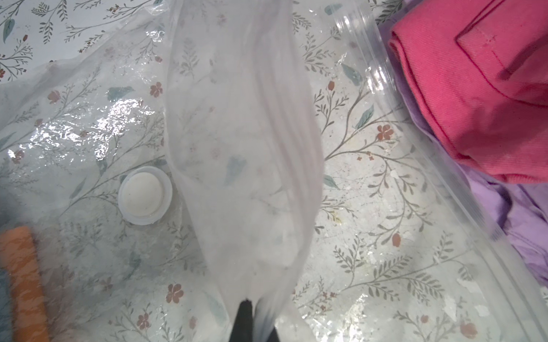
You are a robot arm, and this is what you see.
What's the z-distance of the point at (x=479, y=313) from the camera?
~211 millimeters
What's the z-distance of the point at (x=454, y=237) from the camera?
~223 millimeters
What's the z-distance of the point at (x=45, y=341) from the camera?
~197 millimeters
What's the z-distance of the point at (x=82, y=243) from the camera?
~227 millimeters
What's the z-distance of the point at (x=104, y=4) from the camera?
~291 millimeters
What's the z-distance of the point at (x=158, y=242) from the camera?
~226 millimeters
